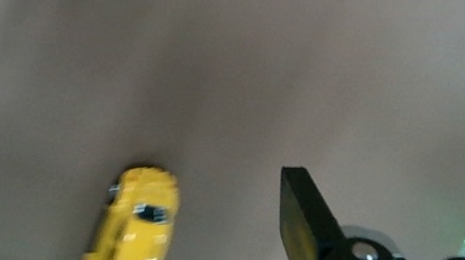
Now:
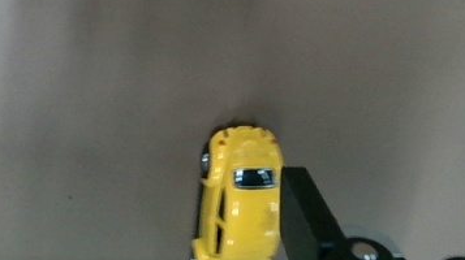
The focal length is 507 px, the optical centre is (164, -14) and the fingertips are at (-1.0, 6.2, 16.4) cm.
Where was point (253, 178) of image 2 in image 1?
[150, 213]
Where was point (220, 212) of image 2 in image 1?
[118, 235]
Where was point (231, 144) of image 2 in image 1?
[141, 182]
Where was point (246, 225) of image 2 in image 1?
[135, 250]
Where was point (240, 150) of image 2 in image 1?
[147, 187]
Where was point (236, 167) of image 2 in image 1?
[140, 201]
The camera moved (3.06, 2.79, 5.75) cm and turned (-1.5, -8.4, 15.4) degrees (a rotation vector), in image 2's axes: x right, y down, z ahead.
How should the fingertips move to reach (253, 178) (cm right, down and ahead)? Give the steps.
Same point in image 1: (150, 213)
Lens distortion: small
Corrected for the turn = (150, 213) rotated by (1.5, 8.4, -15.4) degrees = (283, 186)
Disparity in x = 283 - 253 = 30 px
Pixels from centre = 283 - 164 = 119 px
Depth = (focal length * move right - pixels from centre * move ahead) / disparity = (507 * 3.06 - 119 * 5.75) / 30 = (1551.42 - 684.25) / 30 = 867.17 / 30 = 28.9 cm
Right of the camera ~ 5.1 cm
Down from the camera ~ 11.1 cm
Offset = (right, down, depth) - fingertips = (5.1, 11.1, 28.9) - (-1.0, 6.2, 16.4) = (6.1, 4.9, 12.5) cm
Would closing now pinch that exact spot? no
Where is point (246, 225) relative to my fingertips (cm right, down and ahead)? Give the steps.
Same point in image 1: (135, 250)
Lens distortion: small
Corrected for the turn = (135, 250) rotated by (1.5, 8.4, -15.4) degrees = (278, 225)
Disparity in x = 278 - 246 = 32 px
Pixels from centre = 278 - 164 = 114 px
Depth = (focal length * move right - pixels from centre * move ahead) / disparity = (507 * 3.06 - 114 * 5.75) / 32 = (1551.42 - 655.5) / 32 = 895.92 / 32 = 28.0 cm
Right of the camera ~ 4.6 cm
Down from the camera ~ 13.3 cm
Offset = (right, down, depth) - fingertips = (4.6, 13.3, 28.0) - (-1.0, 6.2, 16.4) = (5.6, 7.1, 11.6) cm
Would closing now pinch that exact spot? no
